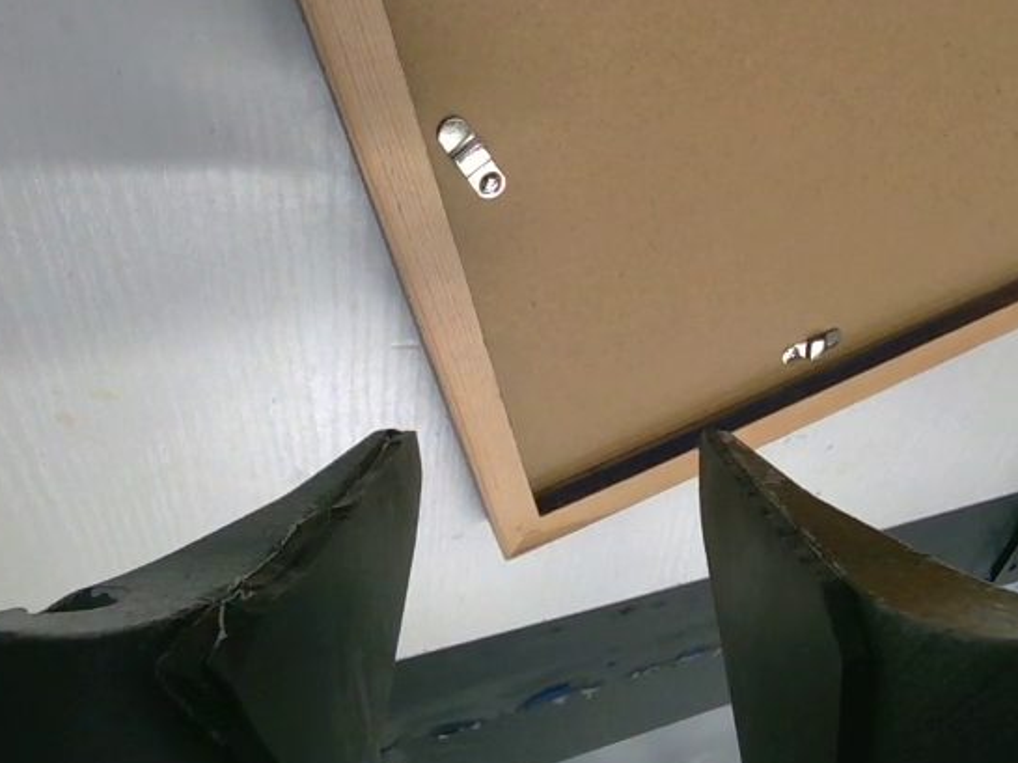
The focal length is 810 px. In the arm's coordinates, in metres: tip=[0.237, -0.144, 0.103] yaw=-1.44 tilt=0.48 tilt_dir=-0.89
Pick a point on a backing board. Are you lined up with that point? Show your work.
Backing board: at (860, 114)
Where the gripper would land: (423, 267)
Error right in the image ≈ 0.143 m
Error up in the image ≈ 0.015 m
Image right, in the arm's axes = (cos(yaw), sin(yaw)) = (cos(-1.44), sin(-1.44)) = (0.130, -0.991)
Image up, in the arm's axes = (-sin(yaw), cos(yaw)) = (0.991, 0.130)
Move = error right × image right + error up × image up = 0.143 × (0.130, -0.991) + 0.015 × (0.991, 0.130) = (0.033, -0.140) m
New position = tip + move = (0.237, -0.144) + (0.033, -0.140) = (0.270, -0.284) m
Length of the move = √(0.033² + (-0.140)²) = 0.144 m
Lined up (within 0.02 m)? 0.144 ≥ 0.02, so no
